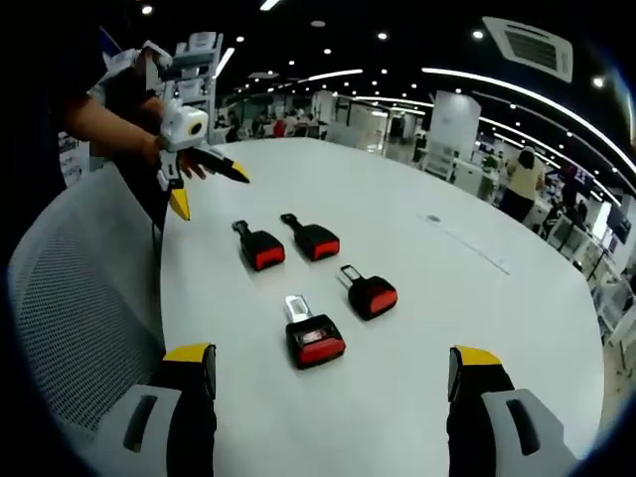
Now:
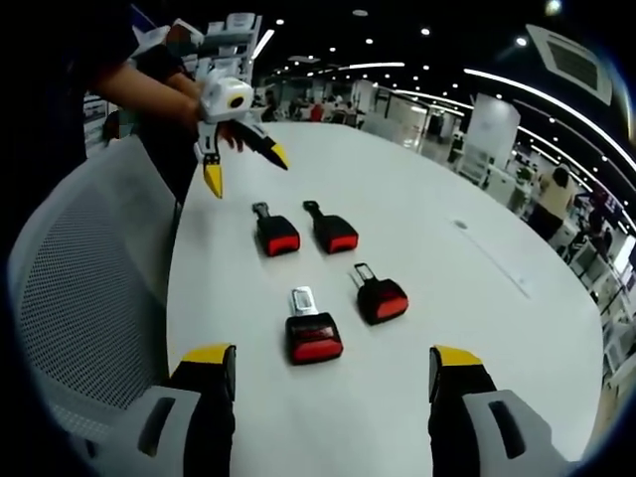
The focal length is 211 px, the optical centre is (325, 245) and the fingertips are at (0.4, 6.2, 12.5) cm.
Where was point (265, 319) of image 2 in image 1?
[263, 330]
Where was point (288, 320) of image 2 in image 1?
[287, 327]
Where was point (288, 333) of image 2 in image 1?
[290, 339]
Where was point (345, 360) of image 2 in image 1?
[348, 356]
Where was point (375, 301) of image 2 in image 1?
[366, 298]
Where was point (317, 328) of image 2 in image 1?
[317, 330]
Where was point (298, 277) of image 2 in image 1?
[288, 286]
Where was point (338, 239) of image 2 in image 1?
[321, 246]
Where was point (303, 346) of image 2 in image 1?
[307, 349]
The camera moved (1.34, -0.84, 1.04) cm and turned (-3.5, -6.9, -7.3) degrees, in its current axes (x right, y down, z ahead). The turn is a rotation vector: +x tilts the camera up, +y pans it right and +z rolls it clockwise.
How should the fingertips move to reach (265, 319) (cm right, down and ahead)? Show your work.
Match in image 1: (263, 330)
Lens distortion: too large to triangulate
Depth ~ 21.4 cm
Right of the camera ~ -6.5 cm
Down from the camera ~ 8.1 cm
Offset = (right, down, depth) - fingertips = (-6.5, 8.1, 21.4) - (0.4, 6.2, 12.5) = (-6.9, 1.9, 8.9) cm
Between the fingers? no
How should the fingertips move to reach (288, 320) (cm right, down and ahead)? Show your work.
Match in image 1: (287, 327)
Lens distortion: small
With the camera's turn undone = (287, 327) rotated by (3.5, 6.9, 7.3) degrees = (304, 308)
Parallax in x = 304 - 288 = 16 px
Pixels from centre = 304 - 325 = -21 px
Depth = (focal length * move right - pixels from centre * move ahead) / parallax = (211 * 1.34 - (-21) * 1.04) / 16 = (282.74 - (-21.84)) / 16 = 304.58 / 16 = 19.0 cm
Right of the camera ~ -3.5 cm
Down from the camera ~ 7.2 cm
Offset = (right, down, depth) - fingertips = (-3.5, 7.2, 19.0) - (0.4, 6.2, 12.5) = (-3.9, 1.0, 6.5) cm
Between the fingers? no
